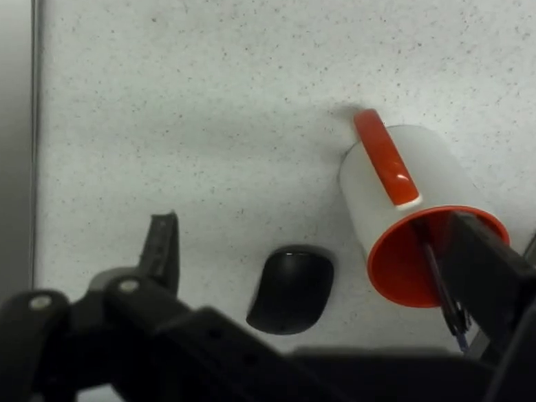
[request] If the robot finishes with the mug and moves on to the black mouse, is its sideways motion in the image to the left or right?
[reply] left
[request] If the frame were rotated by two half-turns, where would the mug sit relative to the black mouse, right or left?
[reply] right
